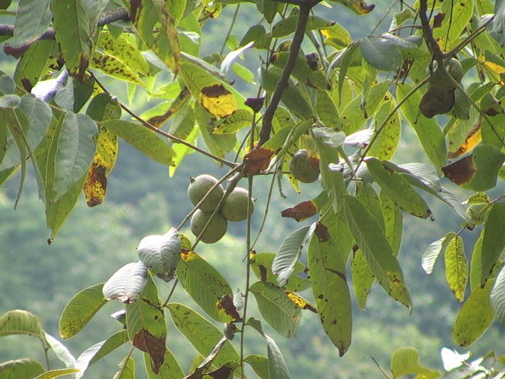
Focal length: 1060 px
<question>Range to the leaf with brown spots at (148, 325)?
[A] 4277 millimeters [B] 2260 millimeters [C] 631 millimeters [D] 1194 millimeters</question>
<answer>D</answer>
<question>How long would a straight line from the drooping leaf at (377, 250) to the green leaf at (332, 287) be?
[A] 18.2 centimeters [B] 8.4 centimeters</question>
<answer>B</answer>
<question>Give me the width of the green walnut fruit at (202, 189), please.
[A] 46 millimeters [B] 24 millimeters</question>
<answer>A</answer>
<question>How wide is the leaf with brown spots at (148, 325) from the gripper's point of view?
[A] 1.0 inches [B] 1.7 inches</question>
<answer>B</answer>
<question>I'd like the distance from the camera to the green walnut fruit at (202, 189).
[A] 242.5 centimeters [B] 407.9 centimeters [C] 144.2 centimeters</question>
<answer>C</answer>
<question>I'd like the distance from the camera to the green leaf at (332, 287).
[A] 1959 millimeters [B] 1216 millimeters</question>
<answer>B</answer>
